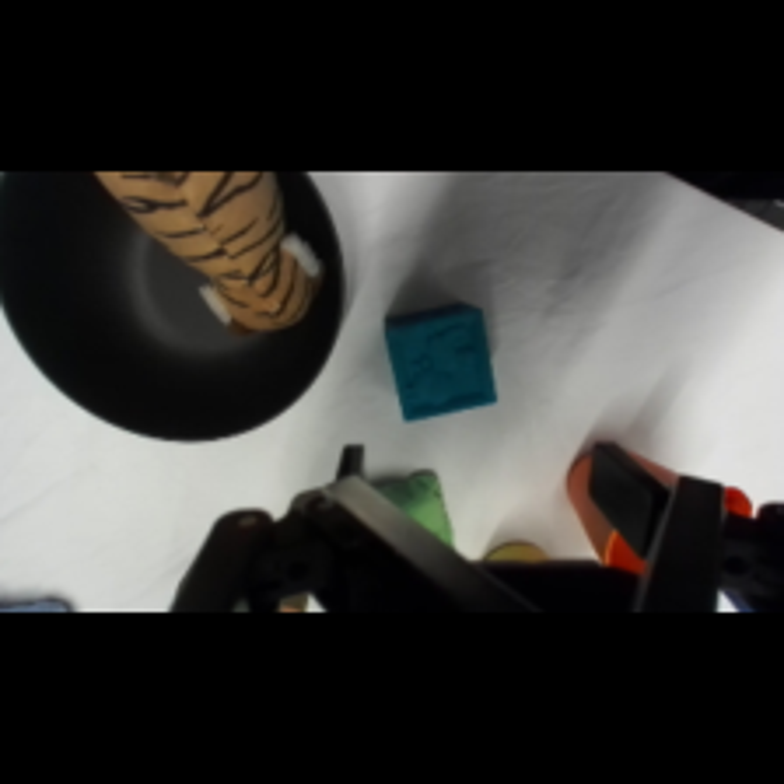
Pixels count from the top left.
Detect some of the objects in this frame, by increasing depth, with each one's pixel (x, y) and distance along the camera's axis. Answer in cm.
tiger plush toy: [229, 225], 18.8 cm
blue object: [442, 365], 24.3 cm
black bowl: [110, 316], 26.3 cm
green block: [421, 498], 29.2 cm
yellow round object: [516, 551], 32.2 cm

